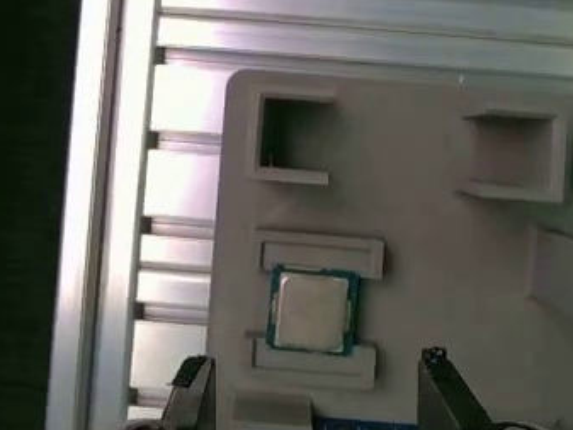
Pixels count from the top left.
Without touching the camera, which way should the grey fixture block seen at column 451, row 260 be moved sideways so that it's centred horizontally in the frame?
A: left
B: right
=> A
Which horizontal direction in the frame leads the cpu seen at column 312, row 311 to the grey fixture block seen at column 451, row 260?
A: left
B: right
=> B
Is the cpu seen at column 312, row 311 too wide for fingers limited to a 2 centimetres opening?
A: Yes
B: No
=> A
